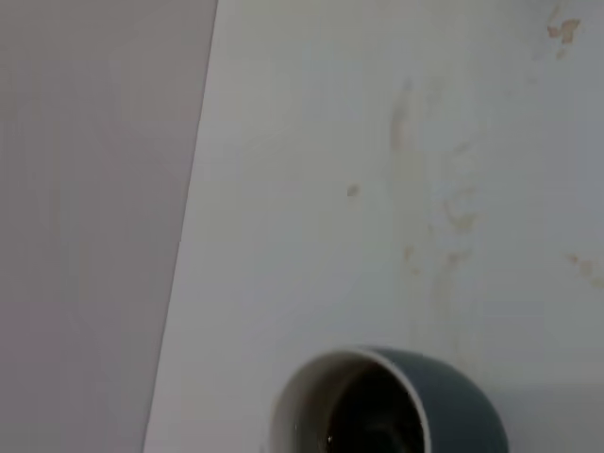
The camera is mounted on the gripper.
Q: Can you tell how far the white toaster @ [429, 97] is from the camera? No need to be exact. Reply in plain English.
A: No white toaster in view, so I can't say.
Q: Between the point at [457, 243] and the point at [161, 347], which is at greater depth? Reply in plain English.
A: That would be the point at [161, 347].
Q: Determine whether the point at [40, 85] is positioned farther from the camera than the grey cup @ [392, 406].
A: Yes
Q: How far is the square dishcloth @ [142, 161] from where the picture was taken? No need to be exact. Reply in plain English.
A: I don't see any square dishcloth in this image.
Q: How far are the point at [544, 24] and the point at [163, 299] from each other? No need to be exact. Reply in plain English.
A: ~33 cm
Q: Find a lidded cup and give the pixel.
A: I can't see the lidded cup here.
